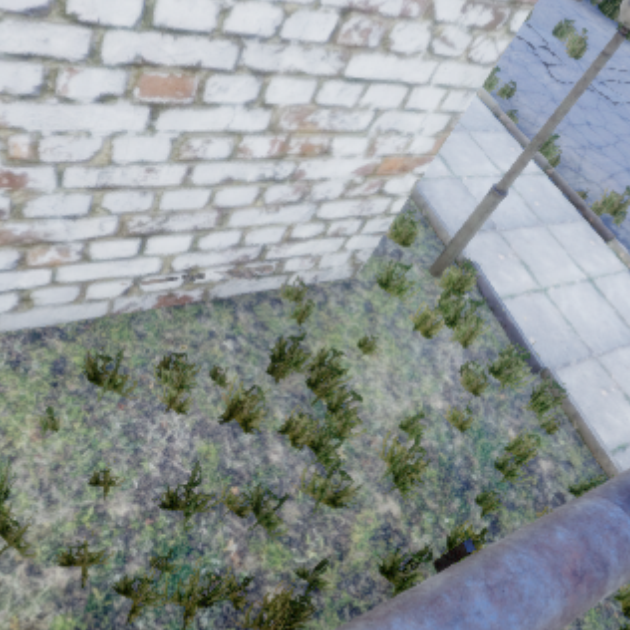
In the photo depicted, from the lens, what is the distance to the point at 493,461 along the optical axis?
5.93m

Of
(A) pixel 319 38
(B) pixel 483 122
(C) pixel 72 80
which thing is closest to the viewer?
(C) pixel 72 80

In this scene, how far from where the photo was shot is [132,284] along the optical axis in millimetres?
5054

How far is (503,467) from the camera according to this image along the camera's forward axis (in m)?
5.82

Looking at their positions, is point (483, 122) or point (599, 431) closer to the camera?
point (599, 431)

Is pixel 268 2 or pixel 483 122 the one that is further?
pixel 483 122

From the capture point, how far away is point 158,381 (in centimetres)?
507

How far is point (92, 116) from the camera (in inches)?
142

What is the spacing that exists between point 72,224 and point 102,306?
3.44ft

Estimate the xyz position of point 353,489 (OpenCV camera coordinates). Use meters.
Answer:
(0.28, 1.25, 4.77)

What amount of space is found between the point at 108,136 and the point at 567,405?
5.19 m

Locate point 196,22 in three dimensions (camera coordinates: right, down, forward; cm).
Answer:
(-65, -160, 338)

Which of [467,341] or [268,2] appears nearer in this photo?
[268,2]

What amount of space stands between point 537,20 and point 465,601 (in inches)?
570

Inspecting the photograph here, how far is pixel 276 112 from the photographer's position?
4.20m

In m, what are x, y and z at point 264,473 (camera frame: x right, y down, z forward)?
(-0.39, 1.19, 5.00)

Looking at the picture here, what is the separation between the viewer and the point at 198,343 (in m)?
5.47

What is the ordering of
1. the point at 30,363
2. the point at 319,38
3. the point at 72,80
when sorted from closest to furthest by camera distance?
the point at 72,80
the point at 319,38
the point at 30,363

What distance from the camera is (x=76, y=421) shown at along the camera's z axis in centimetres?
469

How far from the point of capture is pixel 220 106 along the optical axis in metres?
3.95

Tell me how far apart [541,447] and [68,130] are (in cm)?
505

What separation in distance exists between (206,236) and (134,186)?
89 cm

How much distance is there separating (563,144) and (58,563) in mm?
9928
